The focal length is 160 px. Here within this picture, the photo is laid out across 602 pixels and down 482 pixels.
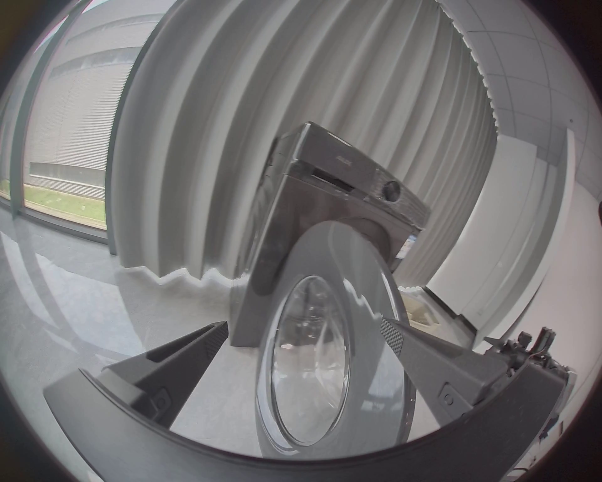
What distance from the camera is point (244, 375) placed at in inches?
20.37

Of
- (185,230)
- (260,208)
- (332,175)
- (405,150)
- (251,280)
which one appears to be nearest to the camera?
(332,175)

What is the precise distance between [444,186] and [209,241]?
1.872 meters

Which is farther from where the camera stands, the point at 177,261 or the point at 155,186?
the point at 177,261

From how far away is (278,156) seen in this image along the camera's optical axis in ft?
1.506

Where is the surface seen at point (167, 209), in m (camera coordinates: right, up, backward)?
(-0.570, 0.136, -0.577)

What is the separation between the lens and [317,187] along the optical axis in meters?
0.361

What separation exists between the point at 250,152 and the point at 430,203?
1472 millimetres

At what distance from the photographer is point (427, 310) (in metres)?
0.909

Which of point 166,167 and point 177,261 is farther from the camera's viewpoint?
point 177,261

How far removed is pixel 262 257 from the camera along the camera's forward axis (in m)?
0.415

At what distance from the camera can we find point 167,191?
0.541 meters

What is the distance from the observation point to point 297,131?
336 mm

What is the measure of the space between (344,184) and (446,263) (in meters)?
2.586

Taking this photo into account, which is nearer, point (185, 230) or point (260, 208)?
point (260, 208)

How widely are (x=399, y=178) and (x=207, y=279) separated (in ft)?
4.437

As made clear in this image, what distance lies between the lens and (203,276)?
84.9 centimetres

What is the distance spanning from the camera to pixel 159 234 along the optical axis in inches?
23.53

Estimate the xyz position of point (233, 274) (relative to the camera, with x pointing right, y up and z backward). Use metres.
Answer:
(-0.374, -0.187, -0.873)

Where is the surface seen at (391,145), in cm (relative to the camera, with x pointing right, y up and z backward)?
(52.2, 54.9, -77.7)

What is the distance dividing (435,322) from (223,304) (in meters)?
1.300

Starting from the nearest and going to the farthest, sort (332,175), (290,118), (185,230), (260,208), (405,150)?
(332,175) < (260,208) < (290,118) < (185,230) < (405,150)

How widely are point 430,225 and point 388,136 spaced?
104.1 cm
